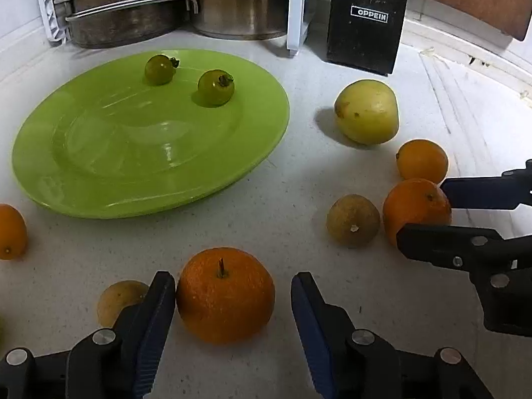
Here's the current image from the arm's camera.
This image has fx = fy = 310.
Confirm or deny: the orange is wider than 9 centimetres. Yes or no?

No

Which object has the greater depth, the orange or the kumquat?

kumquat

